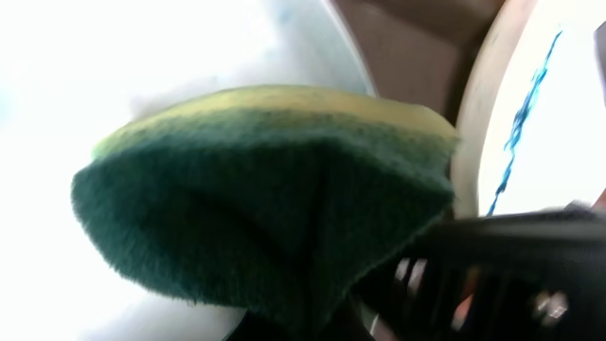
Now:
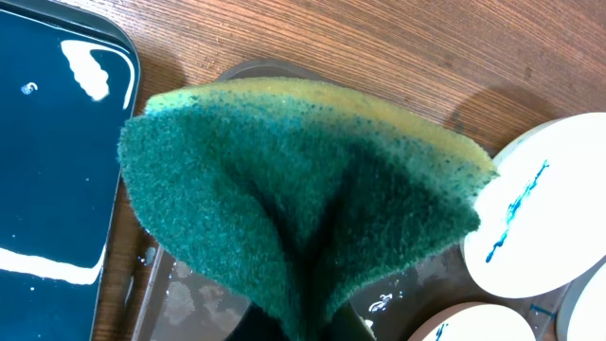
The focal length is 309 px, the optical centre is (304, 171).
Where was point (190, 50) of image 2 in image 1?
out of view
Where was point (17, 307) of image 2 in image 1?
out of view
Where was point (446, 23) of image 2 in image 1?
out of view
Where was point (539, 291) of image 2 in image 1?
hidden
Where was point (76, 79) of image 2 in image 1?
out of view
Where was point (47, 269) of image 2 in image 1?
out of view
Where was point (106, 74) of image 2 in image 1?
out of view
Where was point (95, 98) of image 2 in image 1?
out of view
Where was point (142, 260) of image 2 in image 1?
out of view
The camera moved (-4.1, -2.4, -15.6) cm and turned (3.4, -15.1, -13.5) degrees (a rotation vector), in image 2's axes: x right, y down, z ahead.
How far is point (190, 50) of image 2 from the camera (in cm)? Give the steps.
Match in image 1: out of view, so can't triangulate
Estimated depth: about 20.0 cm
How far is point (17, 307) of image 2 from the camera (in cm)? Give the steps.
Match in image 1: out of view, so can't triangulate
Estimated depth: about 20.5 cm
